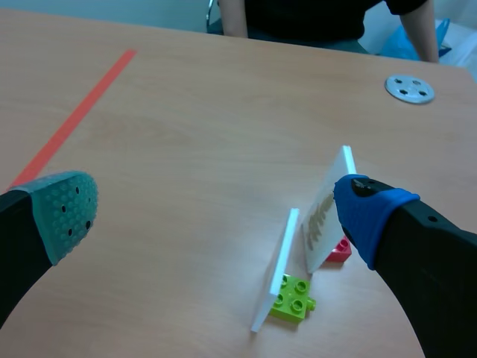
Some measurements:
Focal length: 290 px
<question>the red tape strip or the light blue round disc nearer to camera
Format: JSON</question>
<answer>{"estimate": "red tape strip"}</answer>
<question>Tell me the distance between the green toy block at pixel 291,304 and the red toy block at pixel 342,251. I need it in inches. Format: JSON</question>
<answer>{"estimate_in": 2.8}</answer>
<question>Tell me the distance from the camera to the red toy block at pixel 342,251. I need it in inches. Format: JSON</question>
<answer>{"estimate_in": 10.8}</answer>
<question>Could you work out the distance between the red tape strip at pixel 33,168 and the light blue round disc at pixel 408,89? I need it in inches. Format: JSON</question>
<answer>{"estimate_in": 21.6}</answer>
